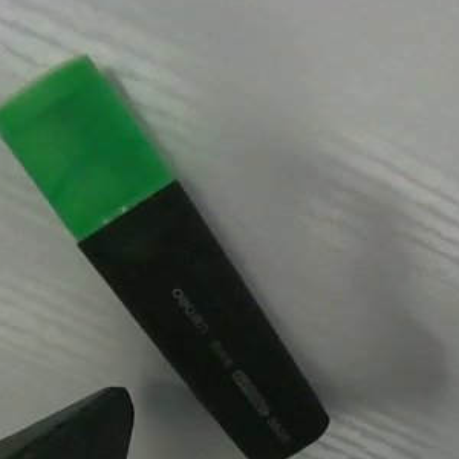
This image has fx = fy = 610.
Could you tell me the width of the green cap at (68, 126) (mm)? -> 26 mm
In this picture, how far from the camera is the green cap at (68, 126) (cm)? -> 12.9 cm
